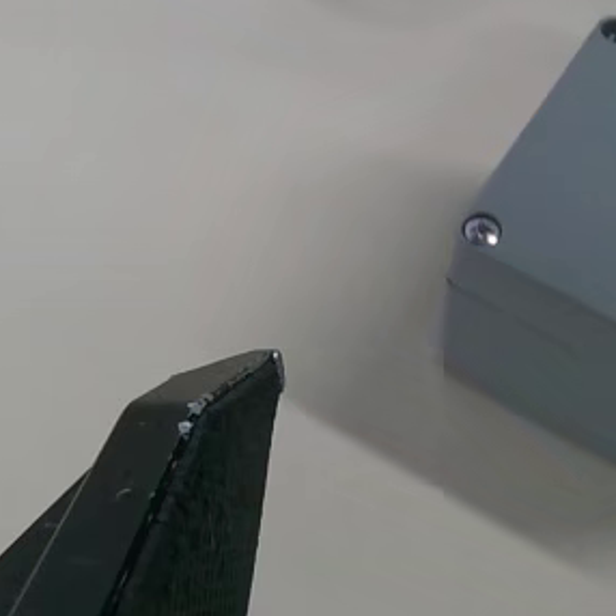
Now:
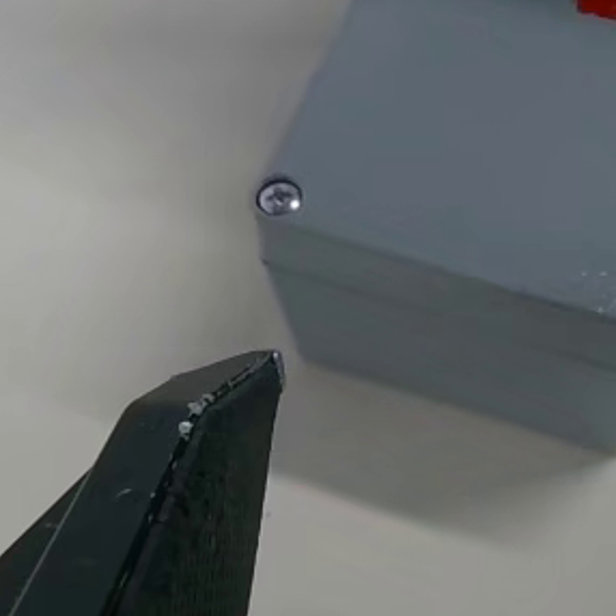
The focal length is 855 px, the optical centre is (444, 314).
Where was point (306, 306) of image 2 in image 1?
[470, 328]
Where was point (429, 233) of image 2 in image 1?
[605, 287]
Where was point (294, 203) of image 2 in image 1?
[492, 238]
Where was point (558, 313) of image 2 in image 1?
out of view
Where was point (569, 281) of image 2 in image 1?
out of view
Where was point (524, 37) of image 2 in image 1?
out of view
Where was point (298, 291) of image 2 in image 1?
[468, 313]
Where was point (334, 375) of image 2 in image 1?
[471, 394]
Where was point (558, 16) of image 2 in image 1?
out of view
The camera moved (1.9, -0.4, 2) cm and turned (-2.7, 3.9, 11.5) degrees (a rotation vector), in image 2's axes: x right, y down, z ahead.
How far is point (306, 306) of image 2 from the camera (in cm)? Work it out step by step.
Match in image 1: (470, 328)
Lens distortion: small
Without the rotation = (470, 328) rotated by (2.7, -3.9, -11.5) degrees = (410, 288)
Parallax in x = 410 - 306 = 104 px
Pixels from centre = 410 - 444 = -34 px
Depth = (focal length · move right - pixels from centre · move ahead) / parallax = (855 · 1.9 - (-34) · 2) / 104 = (1624.5 - (-68)) / 104 = 1692.5 / 104 = 16.3 cm
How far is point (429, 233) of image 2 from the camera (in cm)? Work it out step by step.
Match in image 1: (605, 287)
Lens distortion: small
Without the rotation = (605, 287) rotated by (2.7, -3.9, -11.5) degrees = (534, 222)
Parallax in x = 534 - 429 = 105 px
Pixels from centre = 534 - 444 = 90 px
Depth = (focal length · move right - pixels from centre · move ahead) / parallax = (855 · 1.9 - 90 · 2) / 105 = (1624.5 - 180) / 105 = 1444.5 / 105 = 13.8 cm
